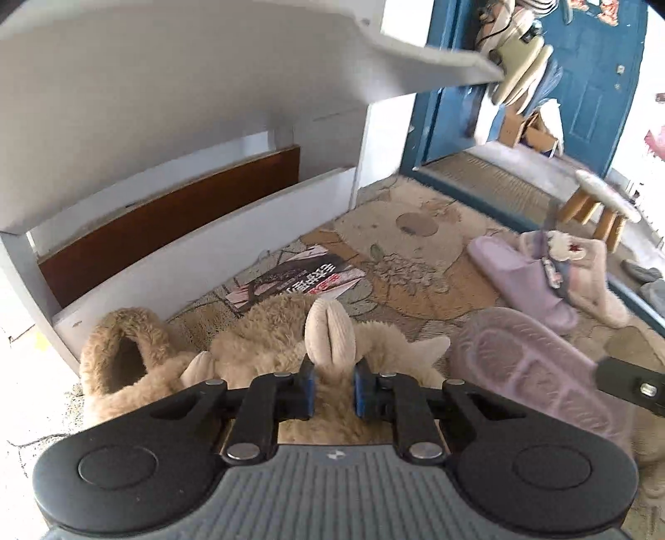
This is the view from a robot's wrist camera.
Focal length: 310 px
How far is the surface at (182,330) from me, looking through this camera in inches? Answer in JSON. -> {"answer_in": 12.2}
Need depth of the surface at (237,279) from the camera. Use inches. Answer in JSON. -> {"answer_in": 14.9}
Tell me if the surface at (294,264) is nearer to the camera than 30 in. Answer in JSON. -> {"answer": true}
